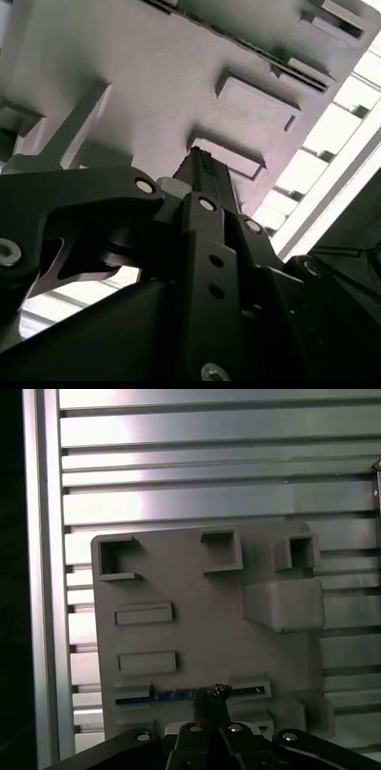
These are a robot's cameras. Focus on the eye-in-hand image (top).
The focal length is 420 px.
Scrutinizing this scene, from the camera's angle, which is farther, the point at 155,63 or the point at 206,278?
the point at 155,63

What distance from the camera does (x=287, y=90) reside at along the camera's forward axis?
288mm

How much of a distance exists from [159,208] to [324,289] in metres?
0.050

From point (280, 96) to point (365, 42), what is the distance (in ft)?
0.202

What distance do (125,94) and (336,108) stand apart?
0.491 feet

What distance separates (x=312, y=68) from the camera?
0.850ft

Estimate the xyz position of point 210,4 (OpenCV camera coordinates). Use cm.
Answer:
(1.2, -11.5, 26.3)

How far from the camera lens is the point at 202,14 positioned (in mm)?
265

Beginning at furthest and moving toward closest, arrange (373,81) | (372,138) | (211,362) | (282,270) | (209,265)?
(372,138) > (373,81) > (282,270) > (209,265) > (211,362)

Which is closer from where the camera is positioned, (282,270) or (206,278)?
(206,278)

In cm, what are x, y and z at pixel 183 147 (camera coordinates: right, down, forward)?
(-0.6, -3.2, 31.1)

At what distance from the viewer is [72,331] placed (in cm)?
6.7

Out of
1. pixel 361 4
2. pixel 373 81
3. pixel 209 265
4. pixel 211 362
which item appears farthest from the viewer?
pixel 373 81

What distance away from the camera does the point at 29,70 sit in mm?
282

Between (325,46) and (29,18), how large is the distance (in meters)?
0.192

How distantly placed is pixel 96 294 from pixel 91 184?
314 millimetres

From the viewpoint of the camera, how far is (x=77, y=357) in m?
0.063

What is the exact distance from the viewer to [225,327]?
0.248 feet

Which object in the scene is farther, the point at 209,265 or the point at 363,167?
the point at 363,167

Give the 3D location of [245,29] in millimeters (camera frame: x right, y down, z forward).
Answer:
(35, -102, 270)

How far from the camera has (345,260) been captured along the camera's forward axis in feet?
4.339

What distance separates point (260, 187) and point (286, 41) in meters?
0.109

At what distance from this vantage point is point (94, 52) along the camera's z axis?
27.7 cm
